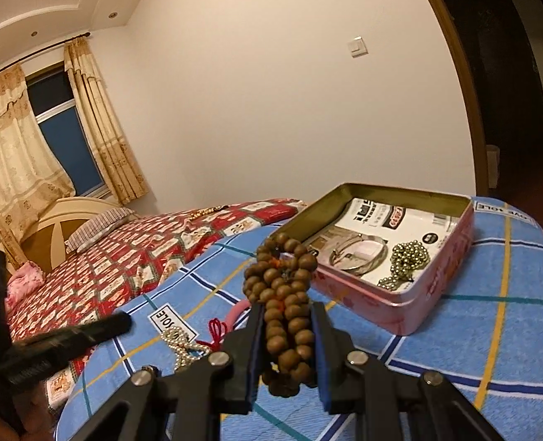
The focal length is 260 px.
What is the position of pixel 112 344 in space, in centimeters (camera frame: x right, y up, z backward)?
(-22.3, -16.3, -27.0)

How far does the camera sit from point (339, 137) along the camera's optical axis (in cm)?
132.5

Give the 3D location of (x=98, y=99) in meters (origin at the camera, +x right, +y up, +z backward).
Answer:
(-1.609, 1.172, -1.772)

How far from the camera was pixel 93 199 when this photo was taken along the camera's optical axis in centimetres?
181.5

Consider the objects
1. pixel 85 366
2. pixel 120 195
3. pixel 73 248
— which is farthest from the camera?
pixel 120 195

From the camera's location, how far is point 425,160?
108.7 cm

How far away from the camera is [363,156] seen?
1296 mm

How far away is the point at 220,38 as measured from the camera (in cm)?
139.5

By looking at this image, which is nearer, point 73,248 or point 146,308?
point 146,308

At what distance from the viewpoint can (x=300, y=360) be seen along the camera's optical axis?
8.8cm

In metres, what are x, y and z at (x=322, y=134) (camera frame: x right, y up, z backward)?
(0.284, 0.497, -1.378)

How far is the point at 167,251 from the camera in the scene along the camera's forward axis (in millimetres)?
561

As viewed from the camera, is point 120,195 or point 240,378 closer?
point 240,378

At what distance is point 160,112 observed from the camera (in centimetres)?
215.6

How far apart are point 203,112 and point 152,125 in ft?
2.49

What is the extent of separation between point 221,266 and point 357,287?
239 mm

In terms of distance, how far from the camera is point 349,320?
20.6 centimetres

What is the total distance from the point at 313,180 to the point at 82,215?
1.87 meters

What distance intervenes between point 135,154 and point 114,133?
12.46 inches

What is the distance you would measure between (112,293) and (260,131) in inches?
55.37

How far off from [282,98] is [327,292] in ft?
4.63

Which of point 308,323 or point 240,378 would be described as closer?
point 240,378

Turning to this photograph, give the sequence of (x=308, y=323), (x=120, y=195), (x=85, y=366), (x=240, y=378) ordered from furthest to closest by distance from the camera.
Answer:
1. (x=120, y=195)
2. (x=85, y=366)
3. (x=308, y=323)
4. (x=240, y=378)
